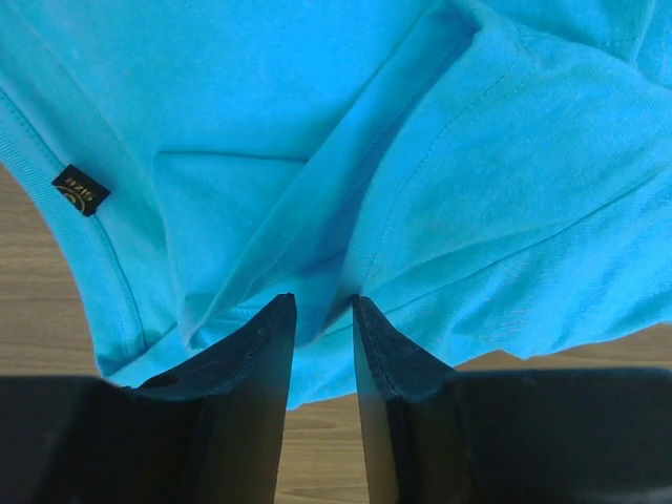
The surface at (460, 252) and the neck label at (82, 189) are 14.2 centimeters apart.
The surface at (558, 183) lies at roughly 12.8 centimeters from the camera.
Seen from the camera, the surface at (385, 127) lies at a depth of 13.1 centimeters.
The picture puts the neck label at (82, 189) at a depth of 15.1 centimeters.
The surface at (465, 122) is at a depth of 12.1 centimeters.
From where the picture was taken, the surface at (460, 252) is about 15.3 centimeters away.
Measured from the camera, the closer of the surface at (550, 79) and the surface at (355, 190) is the surface at (550, 79).
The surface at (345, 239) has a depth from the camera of 15.3 centimeters.
